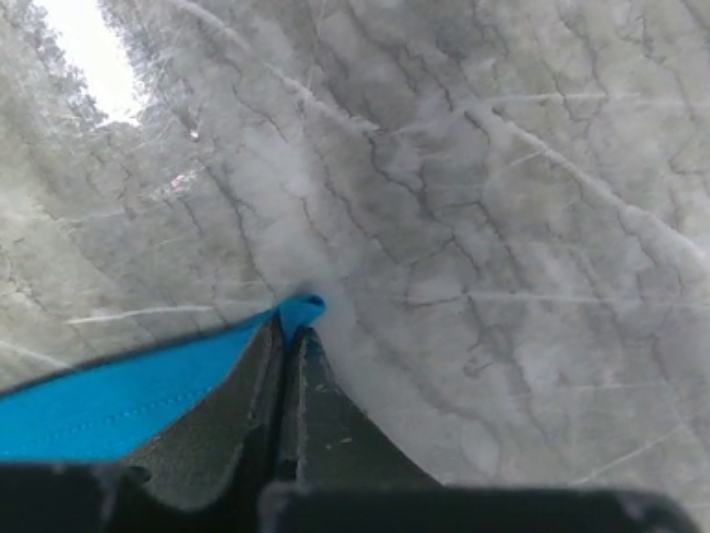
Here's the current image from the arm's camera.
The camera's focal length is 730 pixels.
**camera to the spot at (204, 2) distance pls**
About 123 millimetres

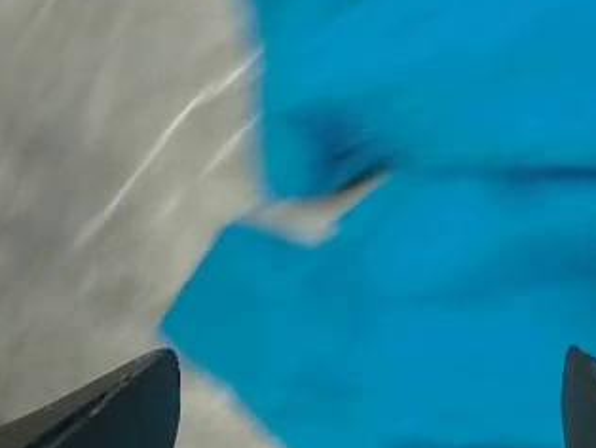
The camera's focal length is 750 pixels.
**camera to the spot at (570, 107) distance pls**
About 255 millimetres

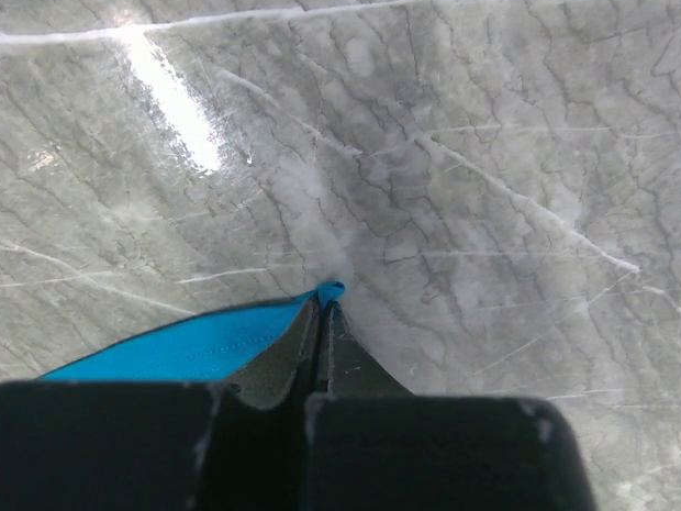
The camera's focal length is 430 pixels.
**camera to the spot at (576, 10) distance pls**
About 113 millimetres

